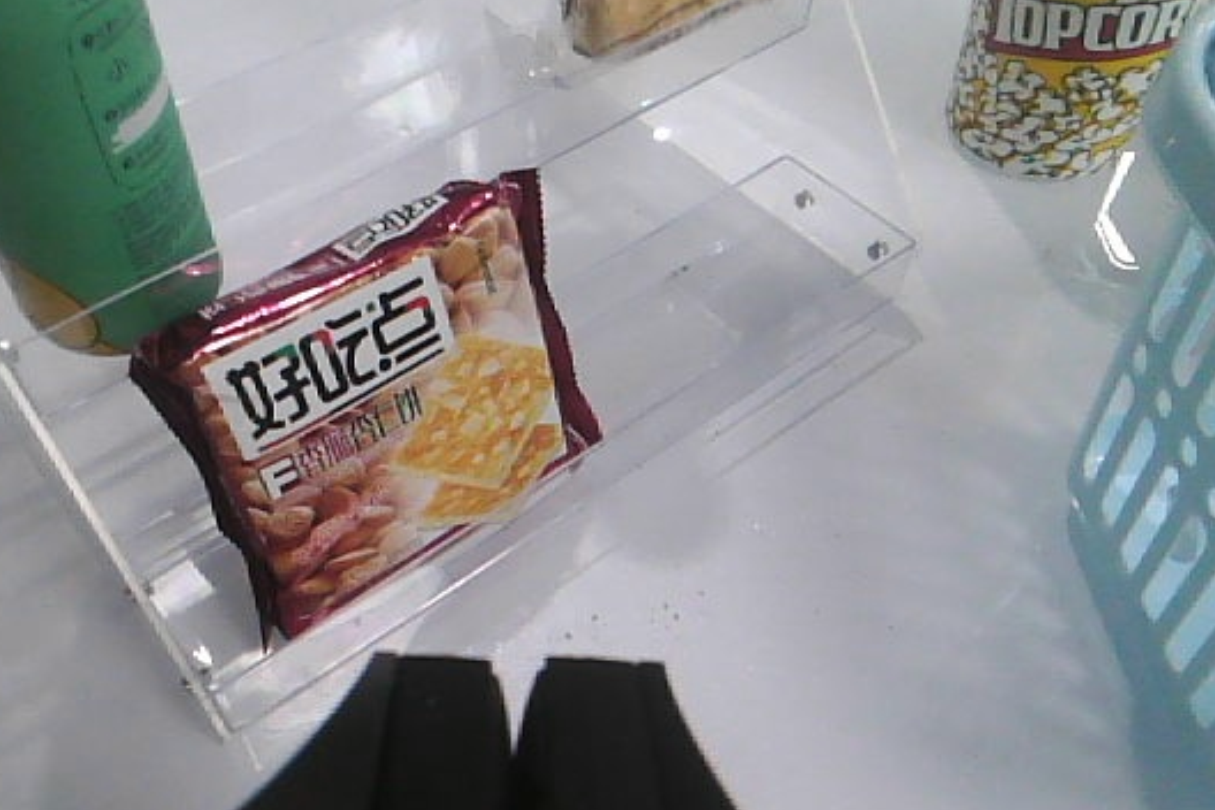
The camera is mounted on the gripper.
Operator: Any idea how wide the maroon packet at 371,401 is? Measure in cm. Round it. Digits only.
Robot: 13
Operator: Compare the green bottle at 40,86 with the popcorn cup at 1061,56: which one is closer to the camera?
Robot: green bottle
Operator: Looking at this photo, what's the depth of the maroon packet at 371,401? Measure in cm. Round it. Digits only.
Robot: 37
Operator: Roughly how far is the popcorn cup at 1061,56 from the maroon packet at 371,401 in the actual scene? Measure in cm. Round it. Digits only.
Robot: 36
